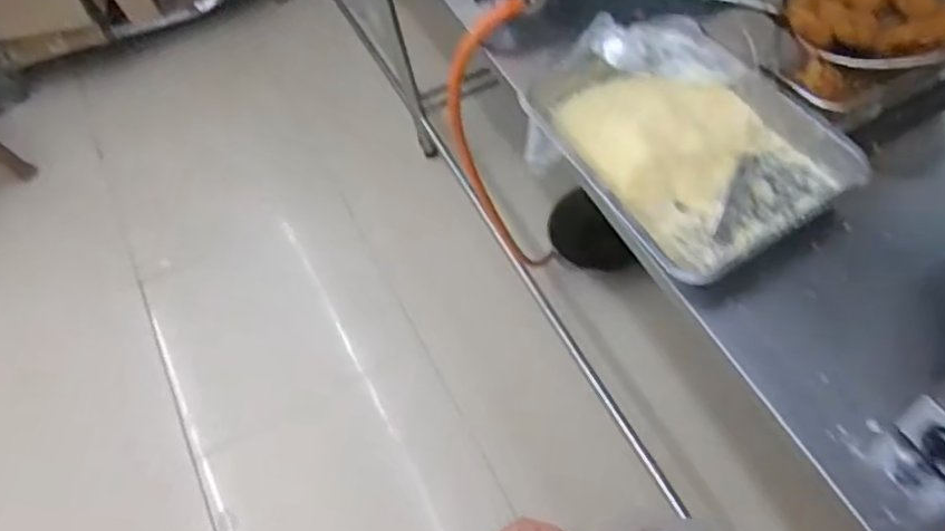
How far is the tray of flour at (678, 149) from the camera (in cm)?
85.1
